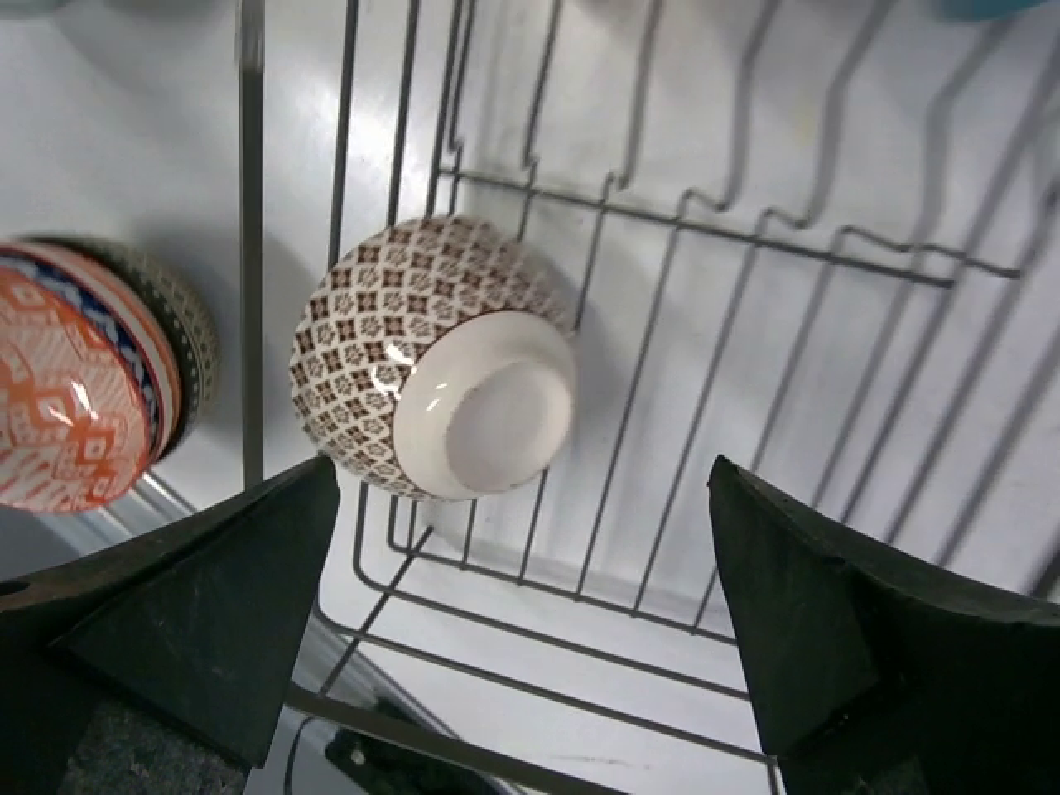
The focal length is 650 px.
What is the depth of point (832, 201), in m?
0.255
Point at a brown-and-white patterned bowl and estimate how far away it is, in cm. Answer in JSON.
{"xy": [433, 356], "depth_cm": 20.1}
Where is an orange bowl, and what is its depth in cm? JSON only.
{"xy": [75, 439], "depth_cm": 30.1}
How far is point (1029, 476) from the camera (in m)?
0.283
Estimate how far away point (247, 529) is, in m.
0.107
